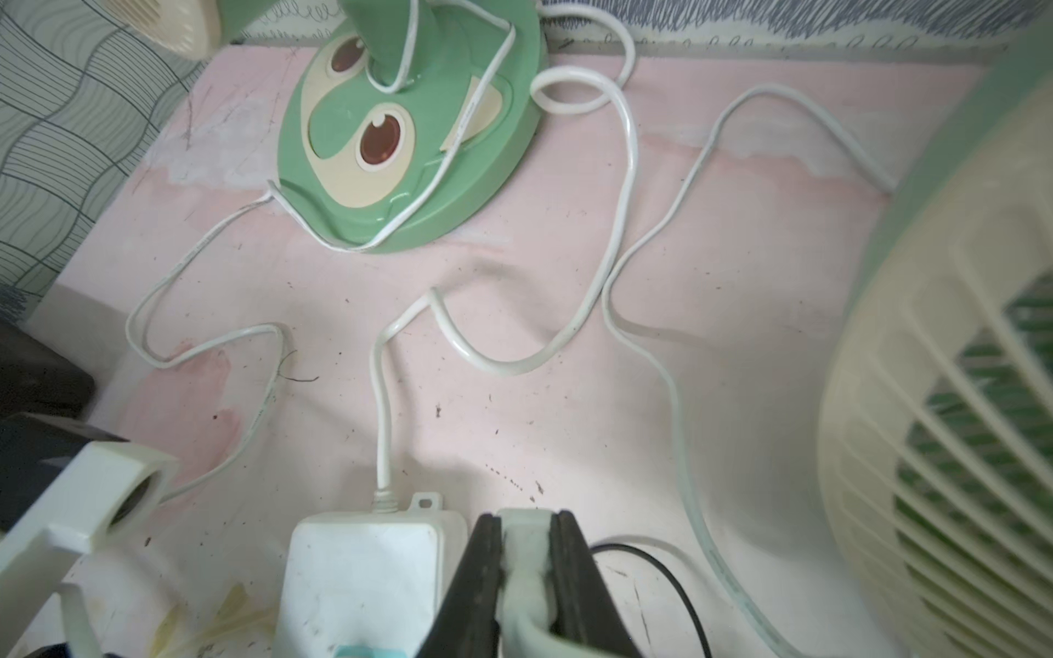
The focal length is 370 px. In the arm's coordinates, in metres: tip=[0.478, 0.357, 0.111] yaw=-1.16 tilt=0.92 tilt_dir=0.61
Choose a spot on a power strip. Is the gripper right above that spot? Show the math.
Power strip: at (364, 582)
Where the gripper would land: (523, 536)
Offset right in the picture ≈ -0.082 m
Offset up in the picture ≈ -0.020 m
Picture right, in the arm's axes = (cos(yaw), sin(yaw)) = (cos(-1.16), sin(-1.16)) = (0.399, -0.917)
Picture up, in the arm's axes = (-sin(yaw), cos(yaw)) = (0.917, 0.399)
Move = offset right × picture right + offset up × picture up = -0.082 × (0.399, -0.917) + (-0.020) × (0.917, 0.399) = (-0.051, 0.067) m
Goal = tip + move = (0.478, 0.357) + (-0.051, 0.067) = (0.427, 0.424) m
Distance to move = √((-0.051)² + 0.067²) = 0.084 m
Lined up (within 0.02 m)? 0.084 ≥ 0.02, so no
